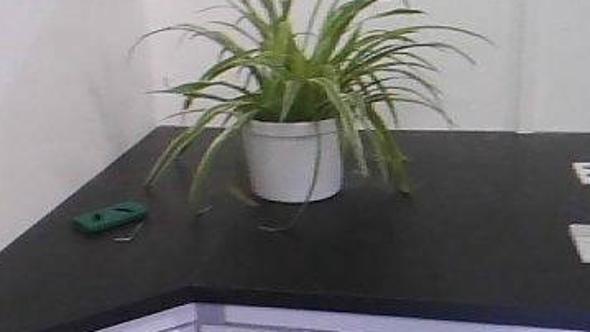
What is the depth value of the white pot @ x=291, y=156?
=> Approx. 119.2 centimeters.
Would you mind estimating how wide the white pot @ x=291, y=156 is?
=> Approx. 14.1 centimeters.
